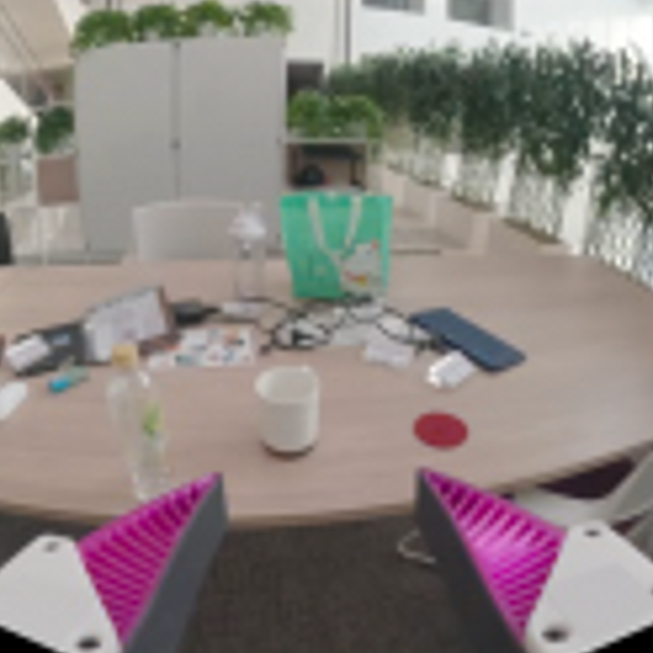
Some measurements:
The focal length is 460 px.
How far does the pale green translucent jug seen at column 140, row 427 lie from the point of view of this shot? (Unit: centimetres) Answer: ~49.3 cm.
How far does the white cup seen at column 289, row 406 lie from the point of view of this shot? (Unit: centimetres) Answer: ~61.2 cm.
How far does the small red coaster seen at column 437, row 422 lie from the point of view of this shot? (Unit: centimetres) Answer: ~74.0 cm.
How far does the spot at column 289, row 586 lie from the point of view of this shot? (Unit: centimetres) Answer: ~122.5 cm.
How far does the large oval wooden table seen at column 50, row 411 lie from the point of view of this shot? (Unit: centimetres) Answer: ~70.7 cm.
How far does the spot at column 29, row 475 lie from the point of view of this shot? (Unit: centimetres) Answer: ~56.3 cm.
